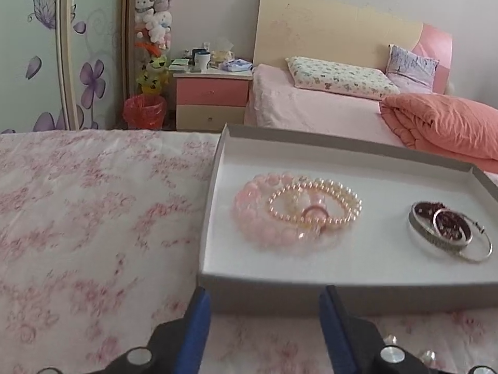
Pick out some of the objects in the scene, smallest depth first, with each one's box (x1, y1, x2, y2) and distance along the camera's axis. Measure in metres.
1. pearl bracelet: [267, 178, 362, 231]; 0.242 m
2. floral pillow: [287, 57, 399, 100]; 1.623 m
3. red trash bin: [123, 94, 167, 130]; 1.671 m
4. pink nightstand: [172, 68, 252, 132]; 1.789 m
5. floral pillow: [386, 45, 439, 92]; 1.874 m

